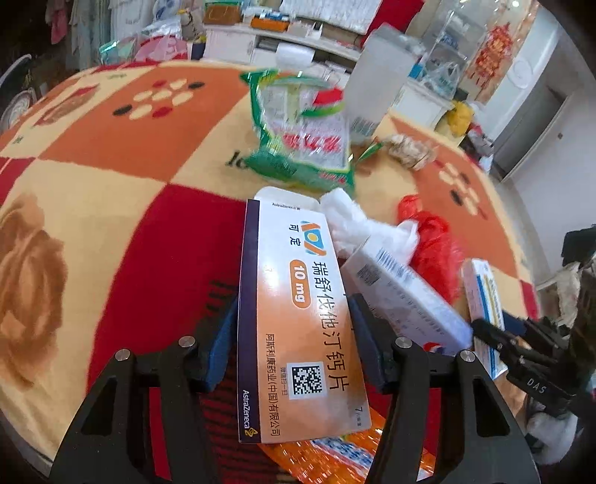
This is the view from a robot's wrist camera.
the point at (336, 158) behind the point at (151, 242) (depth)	6 cm
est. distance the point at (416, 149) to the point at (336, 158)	15 cm
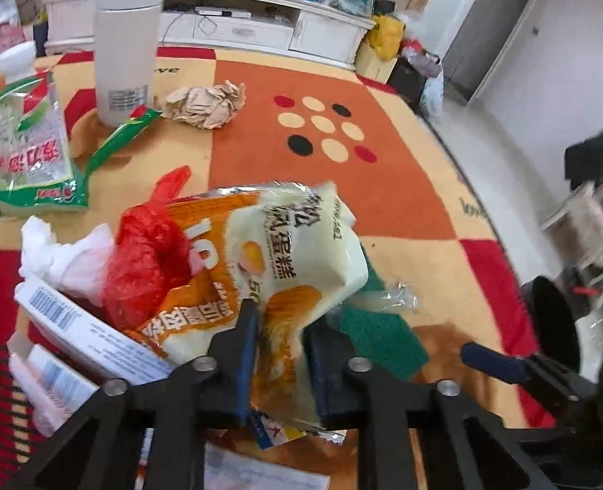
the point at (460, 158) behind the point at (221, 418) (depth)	162 cm
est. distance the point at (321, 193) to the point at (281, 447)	14 cm
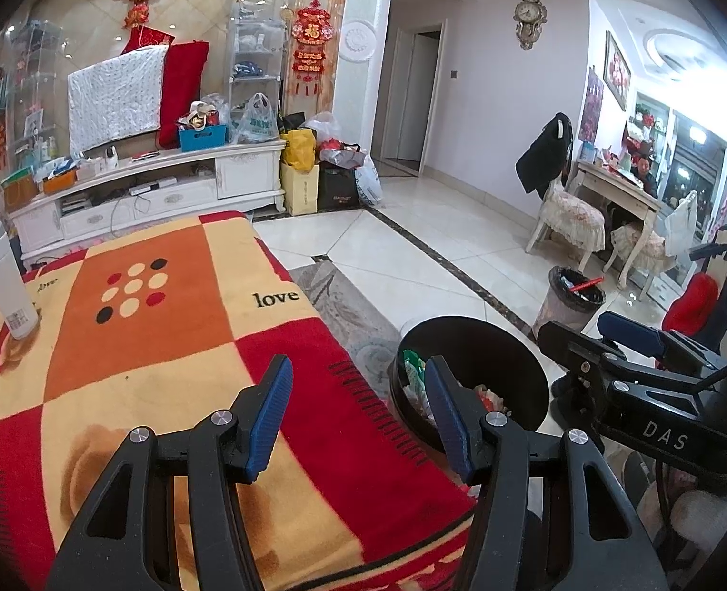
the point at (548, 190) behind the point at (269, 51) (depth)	38 cm
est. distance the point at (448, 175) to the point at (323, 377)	321 cm
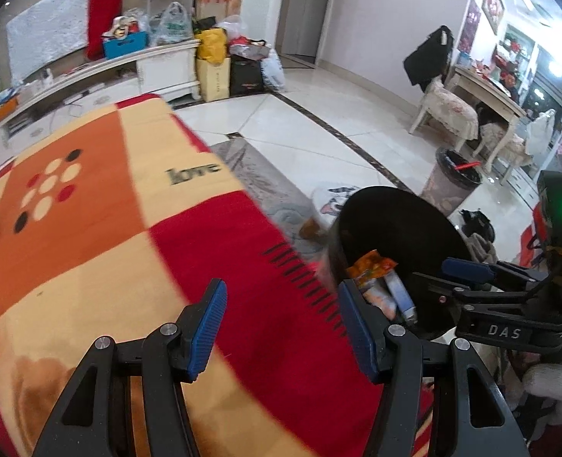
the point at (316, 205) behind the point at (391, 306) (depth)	43 cm
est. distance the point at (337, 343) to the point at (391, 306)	18 cm
